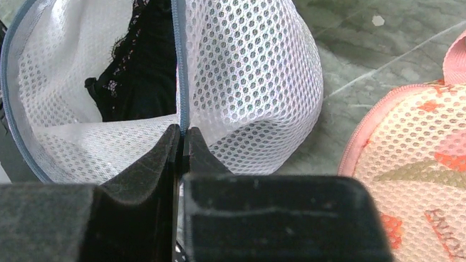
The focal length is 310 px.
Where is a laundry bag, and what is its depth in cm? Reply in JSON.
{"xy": [249, 71], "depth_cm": 14.2}
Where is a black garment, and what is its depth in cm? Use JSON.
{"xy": [134, 89], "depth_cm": 24.0}
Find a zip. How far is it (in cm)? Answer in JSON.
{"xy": [402, 92], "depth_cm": 14.6}
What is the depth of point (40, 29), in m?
0.185
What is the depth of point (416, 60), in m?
0.190
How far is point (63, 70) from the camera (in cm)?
19.9
